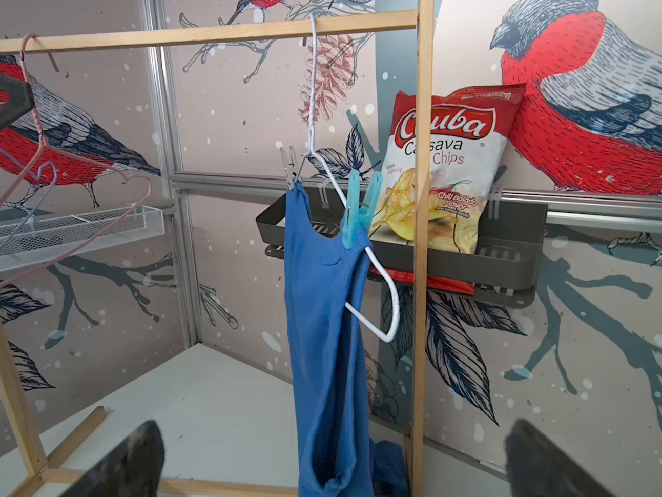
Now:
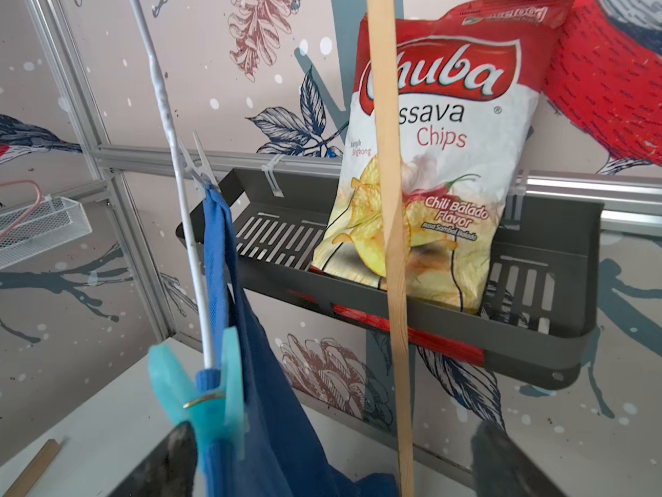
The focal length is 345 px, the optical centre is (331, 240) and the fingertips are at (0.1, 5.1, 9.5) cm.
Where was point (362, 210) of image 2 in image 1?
[393, 208]
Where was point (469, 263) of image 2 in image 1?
[464, 235]
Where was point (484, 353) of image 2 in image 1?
[473, 288]
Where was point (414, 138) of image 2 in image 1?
[431, 159]
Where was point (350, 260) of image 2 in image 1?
[386, 234]
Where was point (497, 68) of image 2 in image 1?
[481, 122]
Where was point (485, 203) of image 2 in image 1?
[474, 196]
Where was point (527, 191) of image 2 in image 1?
[501, 198]
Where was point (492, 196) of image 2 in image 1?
[479, 193]
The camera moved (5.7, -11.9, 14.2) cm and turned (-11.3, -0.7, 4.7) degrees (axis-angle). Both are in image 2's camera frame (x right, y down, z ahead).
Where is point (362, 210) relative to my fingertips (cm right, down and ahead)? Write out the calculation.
Match in image 1: (393, 208)
Lens distortion: small
Without the rotation = (393, 208) rotated by (11.3, 0.7, -4.7) degrees = (394, 132)
Parallax in y = 132 - 210 = -78 px
Pixels from centre = 132 - 240 = -108 px
Depth = (focal length * move down - pixels from centre * move ahead) / parallax = (345 * (-11.9) - (-108) * 14.2) / (-78) = (-4105.5 - (-1533.6)) / (-78) = -2571.9 / (-78) = 33.0 cm
Right of the camera ~ 2.9 cm
Down from the camera ~ -2.7 cm
Offset = (right, down, depth) - fingertips = (2.9, -2.7, 33.0) - (0.1, 5.1, 9.5) = (2.8, -7.8, 23.5) cm
If I closed now, would that point be between the fingertips? no
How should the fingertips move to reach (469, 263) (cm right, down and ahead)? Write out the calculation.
Match in image 1: (464, 235)
Lens distortion: small
Without the rotation = (464, 235) rotated by (11.3, 0.7, -4.7) degrees = (469, 154)
Parallax in y = 154 - 263 = -109 px
Pixels from centre = 154 - 240 = -86 px
Depth = (focal length * move down - pixels from centre * move ahead) / parallax = (345 * (-11.9) - (-86) * 14.2) / (-109) = (-4105.5 - (-1221.2)) / (-109) = -2884.3 / (-109) = 26.5 cm
Right of the camera = (x - centre x) * depth / focal length = (469 - 331) * 26.5 / 345 = 10.6 cm
Down from the camera = (y - centre y) * depth / focal length = (263 - 240) * 26.5 / 345 = 1.8 cm
Offset = (right, down, depth) - fingertips = (10.6, 1.8, 26.5) - (0.1, 5.1, 9.5) = (10.5, -3.3, 17.0) cm
If I closed now, would that point be between the fingertips? no
